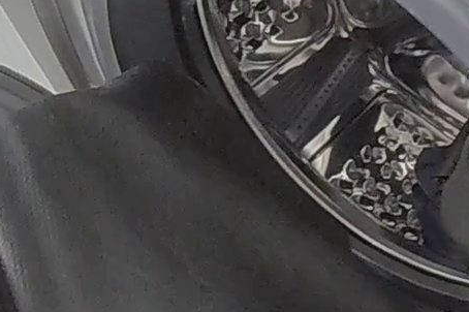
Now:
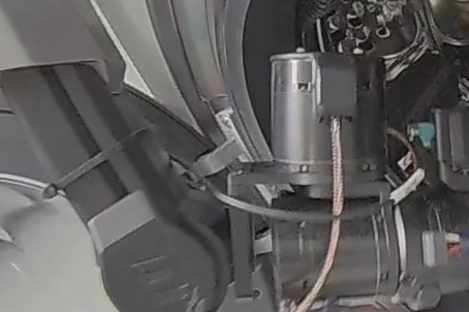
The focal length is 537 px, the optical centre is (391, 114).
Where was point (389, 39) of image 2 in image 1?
[298, 24]
